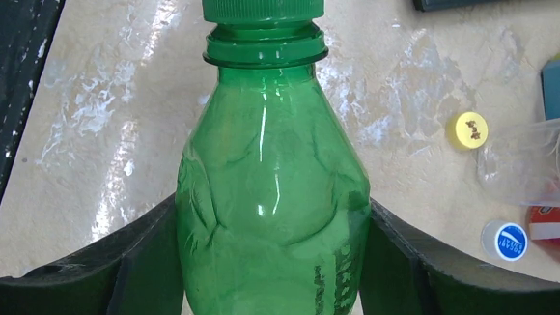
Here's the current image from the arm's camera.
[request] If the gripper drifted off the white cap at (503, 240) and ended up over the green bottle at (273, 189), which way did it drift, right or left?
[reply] Left
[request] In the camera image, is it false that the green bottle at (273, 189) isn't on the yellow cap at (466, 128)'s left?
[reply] Yes
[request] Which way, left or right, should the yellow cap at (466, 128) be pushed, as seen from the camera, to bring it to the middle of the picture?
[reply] Left
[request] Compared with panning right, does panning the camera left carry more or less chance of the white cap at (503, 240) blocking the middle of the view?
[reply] Less
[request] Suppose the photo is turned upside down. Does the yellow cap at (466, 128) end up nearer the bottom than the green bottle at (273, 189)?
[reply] Yes
